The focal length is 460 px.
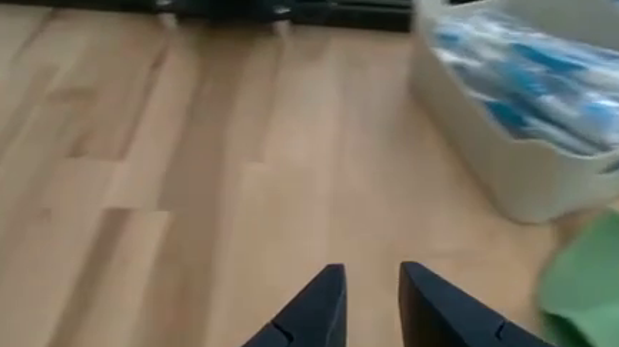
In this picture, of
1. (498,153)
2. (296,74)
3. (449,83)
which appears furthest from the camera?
(296,74)

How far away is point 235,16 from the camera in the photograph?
435 mm

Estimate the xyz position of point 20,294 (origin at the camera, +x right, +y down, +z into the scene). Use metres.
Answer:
(-0.172, 0.073, 0.279)

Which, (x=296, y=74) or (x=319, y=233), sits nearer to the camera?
(x=319, y=233)

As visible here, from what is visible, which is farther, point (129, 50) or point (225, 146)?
point (129, 50)

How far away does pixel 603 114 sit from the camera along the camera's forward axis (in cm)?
27.8

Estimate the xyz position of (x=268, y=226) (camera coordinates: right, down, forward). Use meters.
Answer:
(-0.027, 0.036, 0.311)

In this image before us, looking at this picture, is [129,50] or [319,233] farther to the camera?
[129,50]

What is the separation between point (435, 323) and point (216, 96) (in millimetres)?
338

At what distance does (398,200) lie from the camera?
325mm

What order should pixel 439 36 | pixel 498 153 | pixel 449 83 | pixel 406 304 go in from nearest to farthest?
pixel 406 304 < pixel 498 153 < pixel 449 83 < pixel 439 36

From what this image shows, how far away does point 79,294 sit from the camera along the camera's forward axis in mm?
280

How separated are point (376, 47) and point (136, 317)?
0.30 metres

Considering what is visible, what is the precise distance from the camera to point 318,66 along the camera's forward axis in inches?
16.30

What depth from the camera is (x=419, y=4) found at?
35.6 centimetres

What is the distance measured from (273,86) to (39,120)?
0.603 ft

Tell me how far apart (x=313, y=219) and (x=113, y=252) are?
0.13m

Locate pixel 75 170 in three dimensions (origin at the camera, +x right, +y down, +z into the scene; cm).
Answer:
(-16.7, -0.2, 34.0)

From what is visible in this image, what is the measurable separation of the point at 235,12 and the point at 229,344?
0.30 metres

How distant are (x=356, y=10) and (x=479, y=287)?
11.15 inches

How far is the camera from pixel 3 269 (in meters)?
0.29

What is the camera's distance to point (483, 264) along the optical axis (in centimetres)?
29.4

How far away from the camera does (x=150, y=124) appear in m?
0.37
